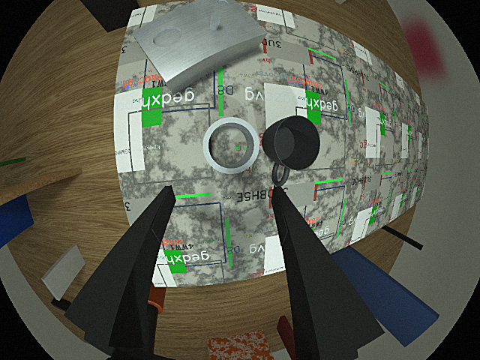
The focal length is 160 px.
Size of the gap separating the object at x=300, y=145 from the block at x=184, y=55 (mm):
152 millimetres
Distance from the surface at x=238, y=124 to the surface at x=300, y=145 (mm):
142 millimetres
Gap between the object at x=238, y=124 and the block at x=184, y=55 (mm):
96 millimetres
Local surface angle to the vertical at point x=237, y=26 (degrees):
90 degrees
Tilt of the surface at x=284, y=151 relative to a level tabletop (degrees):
0 degrees
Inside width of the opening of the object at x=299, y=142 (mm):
90 millimetres
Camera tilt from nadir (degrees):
18 degrees
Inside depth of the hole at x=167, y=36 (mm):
8 millimetres
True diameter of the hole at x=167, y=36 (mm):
50 millimetres
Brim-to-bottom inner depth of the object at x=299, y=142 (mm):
77 millimetres
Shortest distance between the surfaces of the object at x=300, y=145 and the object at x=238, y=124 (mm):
15 millimetres
